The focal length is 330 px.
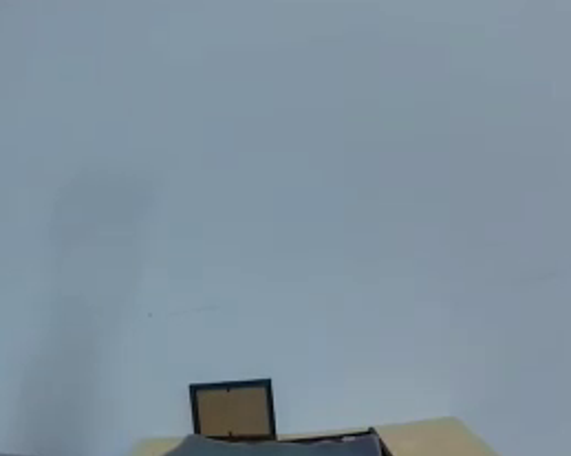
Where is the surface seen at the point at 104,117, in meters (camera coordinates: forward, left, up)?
(0.621, 0.348, 0.240)

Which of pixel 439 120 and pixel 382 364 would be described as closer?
pixel 382 364

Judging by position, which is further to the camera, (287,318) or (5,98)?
(5,98)

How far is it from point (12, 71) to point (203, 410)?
0.913 m

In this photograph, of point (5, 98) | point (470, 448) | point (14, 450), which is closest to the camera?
point (470, 448)

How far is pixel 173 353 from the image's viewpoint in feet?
1.762

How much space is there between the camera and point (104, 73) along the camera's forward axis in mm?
640

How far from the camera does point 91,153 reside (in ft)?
1.992

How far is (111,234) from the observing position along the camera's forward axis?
57.7cm

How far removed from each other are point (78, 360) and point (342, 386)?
1.670 feet

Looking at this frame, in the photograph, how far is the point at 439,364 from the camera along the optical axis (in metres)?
0.542

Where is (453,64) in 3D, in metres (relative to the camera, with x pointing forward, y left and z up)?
(0.637, -0.323, 0.319)

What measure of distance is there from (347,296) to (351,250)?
0.077m

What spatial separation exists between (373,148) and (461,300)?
0.978 ft

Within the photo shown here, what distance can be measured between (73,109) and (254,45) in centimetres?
38.8

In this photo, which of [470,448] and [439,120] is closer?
[470,448]

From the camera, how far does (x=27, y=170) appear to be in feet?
1.979

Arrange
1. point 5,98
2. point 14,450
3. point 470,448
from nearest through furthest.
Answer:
point 470,448
point 14,450
point 5,98

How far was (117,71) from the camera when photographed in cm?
64.0

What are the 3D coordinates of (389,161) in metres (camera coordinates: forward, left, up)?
(0.601, -0.178, 0.116)

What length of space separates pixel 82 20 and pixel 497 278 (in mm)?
1005

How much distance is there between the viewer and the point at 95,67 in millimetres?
644

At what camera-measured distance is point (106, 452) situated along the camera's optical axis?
491mm
